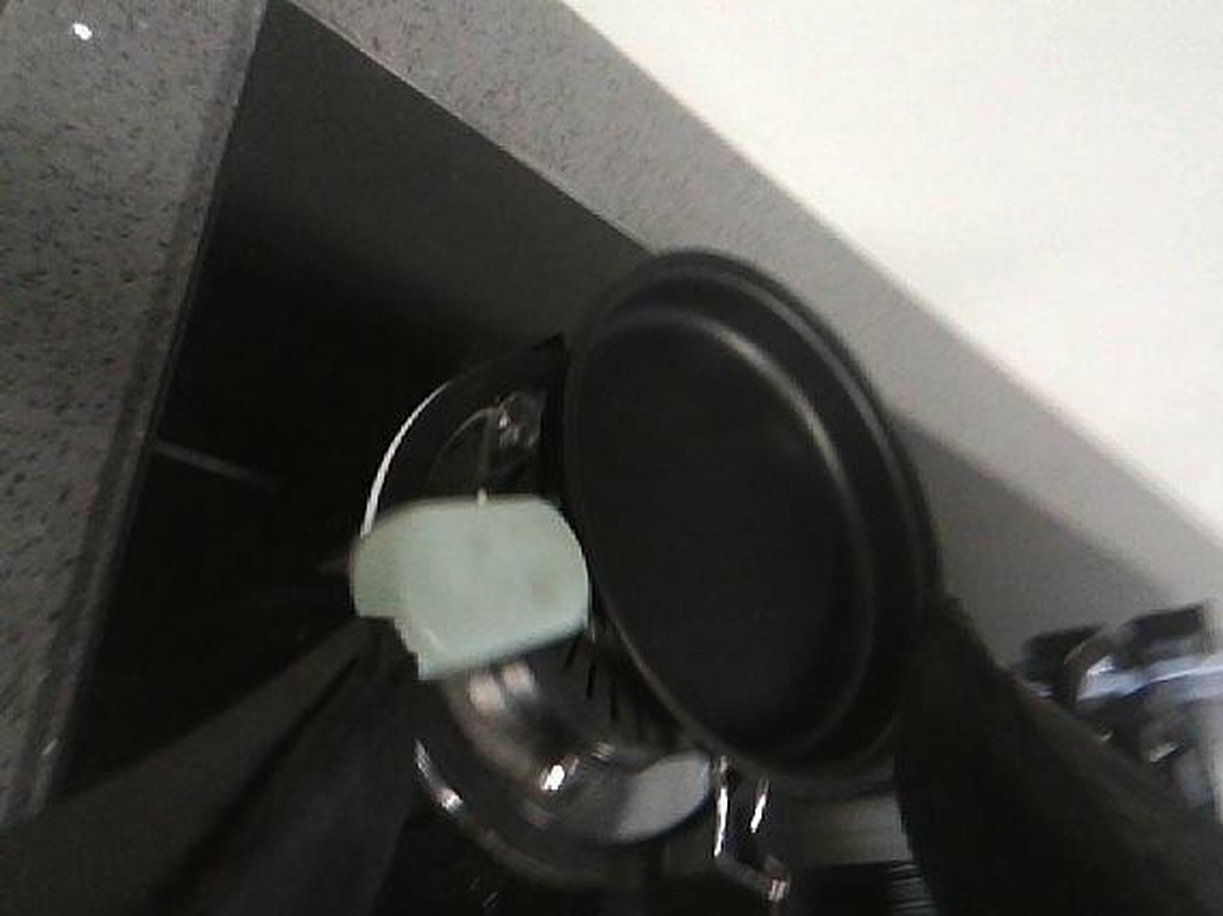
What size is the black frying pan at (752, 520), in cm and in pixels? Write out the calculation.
True span ≈ 16.6 cm
Edges: (629, 276), (875, 782)
Span in the image = √((875 - 629)² + (782 - 276)²) = 563 px
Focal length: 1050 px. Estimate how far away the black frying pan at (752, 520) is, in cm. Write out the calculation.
Distance from the camera = focal length · true span / span in the image = 1050 · 16.6 / 563 = 31.0 cm
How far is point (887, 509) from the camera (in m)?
0.366
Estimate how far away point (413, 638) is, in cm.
19.0
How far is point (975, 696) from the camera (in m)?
0.099
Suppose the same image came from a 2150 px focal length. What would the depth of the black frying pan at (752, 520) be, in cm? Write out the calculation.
Distance from the camera = focal length · true span / span in the image = 2150 · 16.6 / 563 = 63.4 cm
